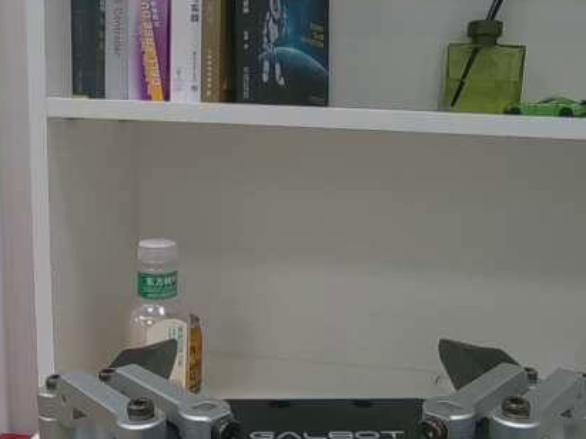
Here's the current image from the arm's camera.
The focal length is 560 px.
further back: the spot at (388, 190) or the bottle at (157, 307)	the spot at (388, 190)
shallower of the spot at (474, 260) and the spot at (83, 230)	the spot at (83, 230)
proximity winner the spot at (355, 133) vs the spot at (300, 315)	the spot at (355, 133)
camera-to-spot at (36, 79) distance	0.52 meters
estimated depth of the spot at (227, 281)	0.78 meters
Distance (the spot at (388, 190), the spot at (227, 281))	0.25 meters
